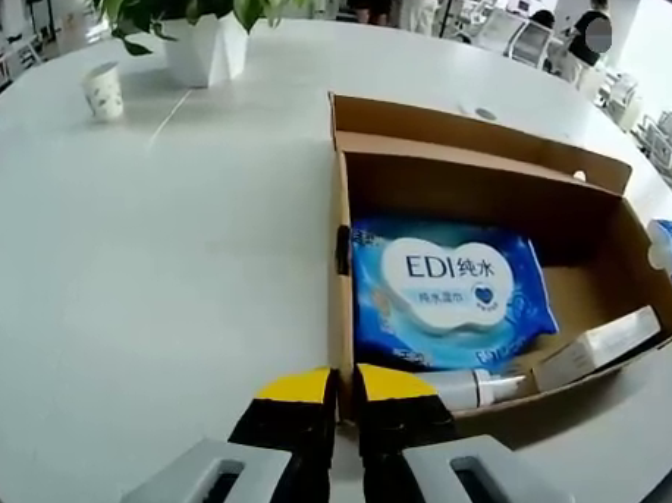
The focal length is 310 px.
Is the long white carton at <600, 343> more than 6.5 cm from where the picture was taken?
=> Yes
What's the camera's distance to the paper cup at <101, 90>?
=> Around 31.0 cm
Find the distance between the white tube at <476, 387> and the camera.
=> Around 16.1 cm
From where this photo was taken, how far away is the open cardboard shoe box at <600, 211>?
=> Around 22.2 cm
